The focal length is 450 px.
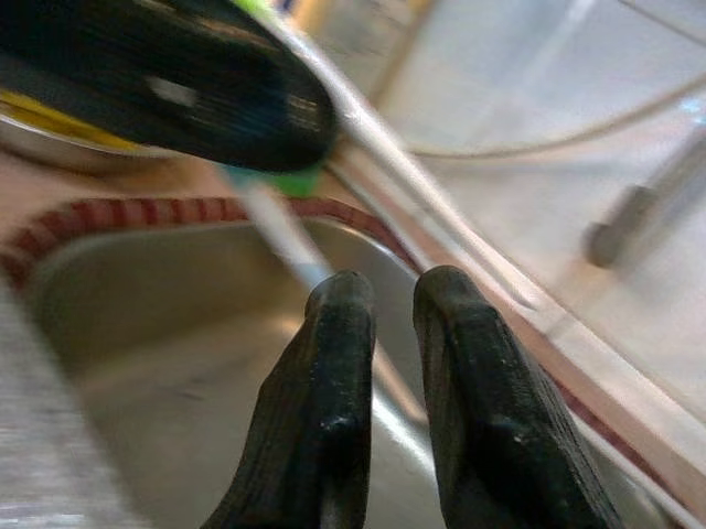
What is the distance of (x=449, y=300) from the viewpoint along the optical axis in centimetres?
8.2

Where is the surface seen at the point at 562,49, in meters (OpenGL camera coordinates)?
(0.200, 0.200, -0.417)

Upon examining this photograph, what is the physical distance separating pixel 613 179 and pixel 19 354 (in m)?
0.452

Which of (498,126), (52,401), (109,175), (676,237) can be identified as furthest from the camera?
(498,126)

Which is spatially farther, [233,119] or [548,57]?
[548,57]

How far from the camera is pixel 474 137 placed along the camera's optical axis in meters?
0.469

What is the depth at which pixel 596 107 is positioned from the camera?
0.406 m

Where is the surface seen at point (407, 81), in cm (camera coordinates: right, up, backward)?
(6.3, 20.2, -50.2)

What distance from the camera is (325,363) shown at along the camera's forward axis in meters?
0.065

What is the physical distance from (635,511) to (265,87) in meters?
0.419

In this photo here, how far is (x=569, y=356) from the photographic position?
44.8cm

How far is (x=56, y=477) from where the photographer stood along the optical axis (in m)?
0.121

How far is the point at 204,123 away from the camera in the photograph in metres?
0.075

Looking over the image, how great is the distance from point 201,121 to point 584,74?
440mm

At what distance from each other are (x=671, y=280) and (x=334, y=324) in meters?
0.436

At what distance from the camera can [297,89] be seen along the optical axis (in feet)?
0.256

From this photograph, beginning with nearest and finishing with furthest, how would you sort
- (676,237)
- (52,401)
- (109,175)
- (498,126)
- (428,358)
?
1. (428,358)
2. (52,401)
3. (109,175)
4. (676,237)
5. (498,126)

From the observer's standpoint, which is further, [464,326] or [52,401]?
[52,401]

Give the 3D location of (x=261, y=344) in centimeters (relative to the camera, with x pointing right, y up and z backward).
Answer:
(-9.3, -8.9, -45.1)

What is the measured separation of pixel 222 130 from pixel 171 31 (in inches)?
0.65

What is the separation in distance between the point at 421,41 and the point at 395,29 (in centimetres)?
17.7

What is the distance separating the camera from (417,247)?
0.458 meters

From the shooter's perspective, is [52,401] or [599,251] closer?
[52,401]
